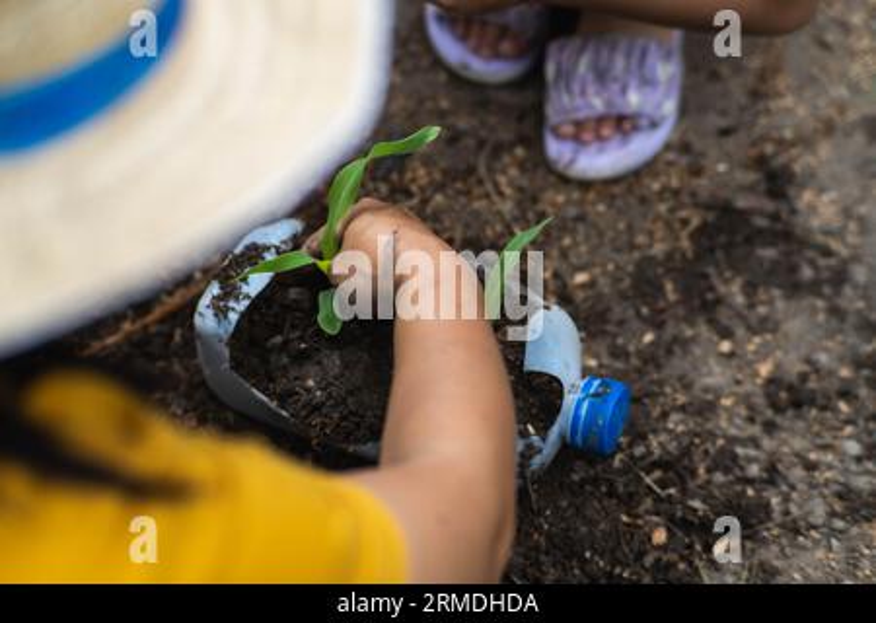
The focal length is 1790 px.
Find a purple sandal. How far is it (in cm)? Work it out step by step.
Location: (612, 96)
Edges: (561, 172), (676, 34)
Apparent size = √((676 - 561)² + (172 - 34)²) = 180 px
Actual size ≈ 12.6 cm
Depth = focal length × actual size / apparent size = 1790 × 12.6 / 180 = 125.3 cm
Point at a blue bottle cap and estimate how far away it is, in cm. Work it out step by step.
Location: (598, 415)
Edges: (586, 450), (610, 380)
Apparent size = √((610 - 586)² + (450 - 380)²) = 74 px
Actual size ≈ 4.3 cm
Depth = focal length × actual size / apparent size = 1790 × 4.3 / 74 = 104.0 cm
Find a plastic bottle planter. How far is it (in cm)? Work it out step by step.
Location: (542, 355)
Edges: (195, 324), (627, 409)
Apparent size = √((627 - 195)² + (409 - 324)²) = 440 px
Actual size ≈ 25.8 cm
Depth = focal length × actual size / apparent size = 1790 × 25.8 / 440 = 105.0 cm
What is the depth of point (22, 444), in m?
0.757
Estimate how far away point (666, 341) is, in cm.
116.5
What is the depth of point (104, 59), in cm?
74.2
